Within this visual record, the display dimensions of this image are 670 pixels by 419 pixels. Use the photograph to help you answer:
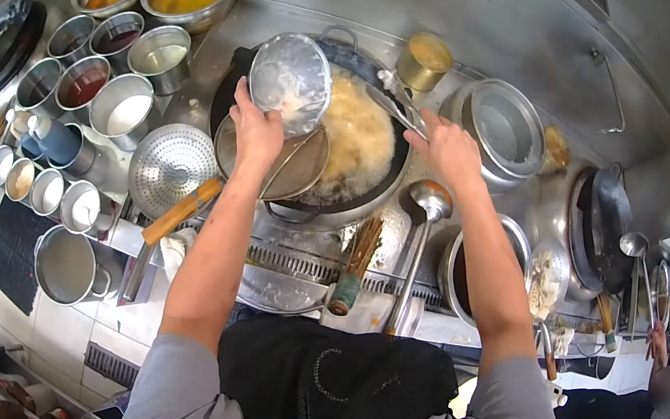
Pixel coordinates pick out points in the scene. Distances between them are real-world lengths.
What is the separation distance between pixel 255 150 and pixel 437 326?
650 millimetres

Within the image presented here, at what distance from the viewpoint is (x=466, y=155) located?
16.80 inches

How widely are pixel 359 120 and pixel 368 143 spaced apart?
62 mm

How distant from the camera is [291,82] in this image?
557 mm

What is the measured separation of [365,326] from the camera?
0.689 meters

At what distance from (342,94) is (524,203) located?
766 millimetres

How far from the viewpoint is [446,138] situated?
0.434 m

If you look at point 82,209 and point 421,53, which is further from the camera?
point 421,53

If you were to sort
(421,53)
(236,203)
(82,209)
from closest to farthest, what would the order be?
1. (236,203)
2. (82,209)
3. (421,53)

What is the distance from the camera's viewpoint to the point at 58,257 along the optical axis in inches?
27.47

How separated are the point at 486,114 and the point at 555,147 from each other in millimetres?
338

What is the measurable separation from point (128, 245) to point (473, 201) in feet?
2.365

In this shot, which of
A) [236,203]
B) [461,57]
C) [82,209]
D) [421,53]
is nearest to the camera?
[236,203]

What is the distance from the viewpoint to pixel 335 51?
2.344 ft

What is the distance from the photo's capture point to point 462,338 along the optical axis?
0.755 m

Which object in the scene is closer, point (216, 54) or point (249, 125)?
point (249, 125)

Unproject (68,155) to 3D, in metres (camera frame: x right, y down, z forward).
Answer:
(-0.636, -0.125, 0.550)

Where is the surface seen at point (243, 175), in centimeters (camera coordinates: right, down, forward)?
(-11.9, -4.5, 39.7)

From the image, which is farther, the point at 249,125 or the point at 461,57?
the point at 461,57

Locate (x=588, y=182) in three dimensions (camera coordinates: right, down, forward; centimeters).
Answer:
(95.3, -8.3, 89.0)

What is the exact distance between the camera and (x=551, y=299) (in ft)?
2.718

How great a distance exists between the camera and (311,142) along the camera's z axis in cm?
63.0

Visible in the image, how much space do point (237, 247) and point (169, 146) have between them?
0.469 meters
